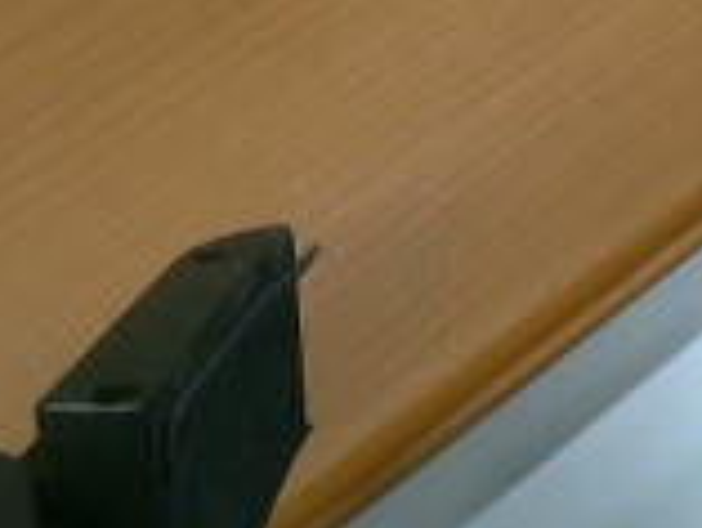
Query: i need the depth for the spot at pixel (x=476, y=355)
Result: The spot at pixel (x=476, y=355) lies at roughly 138 mm from the camera.
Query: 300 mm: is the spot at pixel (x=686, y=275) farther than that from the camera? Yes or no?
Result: no
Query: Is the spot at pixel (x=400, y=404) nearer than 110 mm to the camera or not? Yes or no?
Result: no
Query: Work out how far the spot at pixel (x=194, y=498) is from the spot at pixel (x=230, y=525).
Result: The spot at pixel (x=194, y=498) and the spot at pixel (x=230, y=525) sit about 8 mm from each other.
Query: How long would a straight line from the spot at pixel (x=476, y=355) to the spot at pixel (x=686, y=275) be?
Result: Going straight from the spot at pixel (x=476, y=355) to the spot at pixel (x=686, y=275) covers 34 mm.
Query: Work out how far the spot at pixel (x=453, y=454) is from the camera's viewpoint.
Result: From where the picture was taken, the spot at pixel (x=453, y=454) is about 135 mm away.
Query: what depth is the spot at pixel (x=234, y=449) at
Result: From the look of it, the spot at pixel (x=234, y=449) is 82 mm from the camera.
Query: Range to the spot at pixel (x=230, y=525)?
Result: The z-distance from the camera to the spot at pixel (x=230, y=525) is 82 mm.
